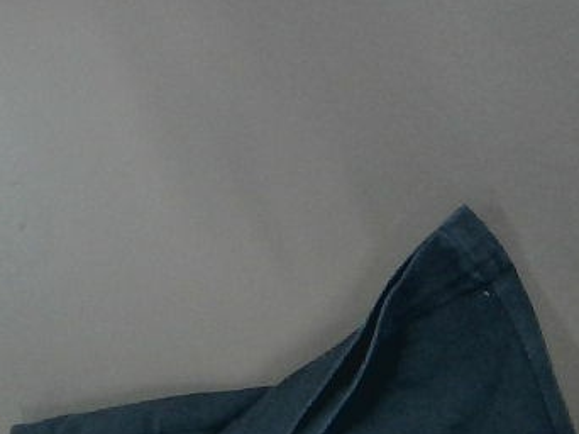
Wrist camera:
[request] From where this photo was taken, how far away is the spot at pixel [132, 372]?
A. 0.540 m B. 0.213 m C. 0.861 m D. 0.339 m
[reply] D. 0.339 m
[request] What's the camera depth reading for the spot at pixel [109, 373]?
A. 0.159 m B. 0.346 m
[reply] B. 0.346 m
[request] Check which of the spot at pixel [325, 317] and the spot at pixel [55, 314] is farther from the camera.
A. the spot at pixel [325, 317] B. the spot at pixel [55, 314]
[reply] B. the spot at pixel [55, 314]
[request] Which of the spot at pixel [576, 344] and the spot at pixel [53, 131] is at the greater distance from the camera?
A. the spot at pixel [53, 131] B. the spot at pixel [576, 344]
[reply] A. the spot at pixel [53, 131]
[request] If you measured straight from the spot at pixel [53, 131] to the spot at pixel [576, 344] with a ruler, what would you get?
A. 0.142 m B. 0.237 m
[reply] B. 0.237 m
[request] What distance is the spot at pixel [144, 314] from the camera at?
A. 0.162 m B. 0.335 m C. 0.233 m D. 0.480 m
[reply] B. 0.335 m
